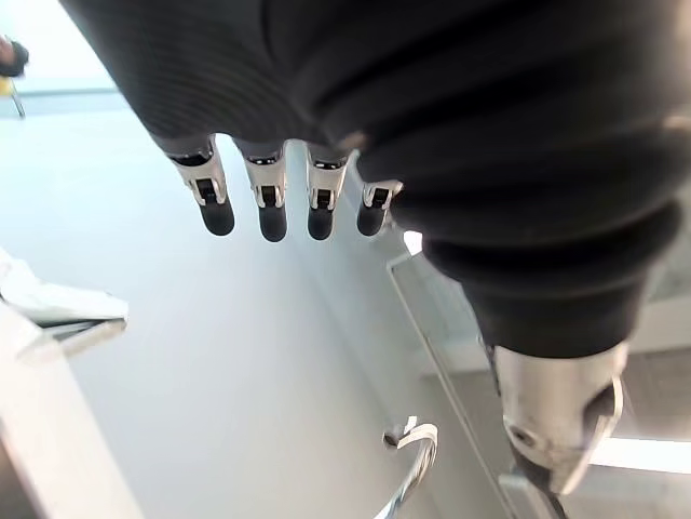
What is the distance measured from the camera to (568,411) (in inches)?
3.33

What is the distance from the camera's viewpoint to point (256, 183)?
154mm

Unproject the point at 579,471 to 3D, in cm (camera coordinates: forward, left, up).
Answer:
(9.7, -6.7, -6.0)

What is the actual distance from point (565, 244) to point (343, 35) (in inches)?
2.05

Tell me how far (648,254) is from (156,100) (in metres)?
0.106

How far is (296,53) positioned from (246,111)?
2.5 centimetres

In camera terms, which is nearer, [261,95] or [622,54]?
[622,54]

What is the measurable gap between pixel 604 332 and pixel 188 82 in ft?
0.339

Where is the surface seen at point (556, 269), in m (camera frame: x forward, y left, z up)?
(0.062, -0.038, 0.000)

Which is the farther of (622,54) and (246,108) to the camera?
(246,108)

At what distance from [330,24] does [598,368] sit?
0.089m

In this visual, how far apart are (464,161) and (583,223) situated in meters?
0.022

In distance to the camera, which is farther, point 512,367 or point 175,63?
point 512,367

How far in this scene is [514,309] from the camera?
74 millimetres

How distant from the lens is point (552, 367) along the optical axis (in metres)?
0.078

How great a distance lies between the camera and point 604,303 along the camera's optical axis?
6.7 centimetres

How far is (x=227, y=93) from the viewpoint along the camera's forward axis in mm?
71

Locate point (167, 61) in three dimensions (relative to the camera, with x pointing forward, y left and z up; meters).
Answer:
(0.065, 0.037, 0.041)

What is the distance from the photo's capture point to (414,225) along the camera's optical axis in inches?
2.86

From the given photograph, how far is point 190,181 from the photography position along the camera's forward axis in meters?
0.129

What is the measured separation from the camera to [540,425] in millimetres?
91

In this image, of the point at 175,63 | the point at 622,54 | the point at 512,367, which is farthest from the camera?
the point at 512,367

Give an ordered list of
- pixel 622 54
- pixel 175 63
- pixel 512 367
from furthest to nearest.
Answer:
pixel 512 367, pixel 175 63, pixel 622 54
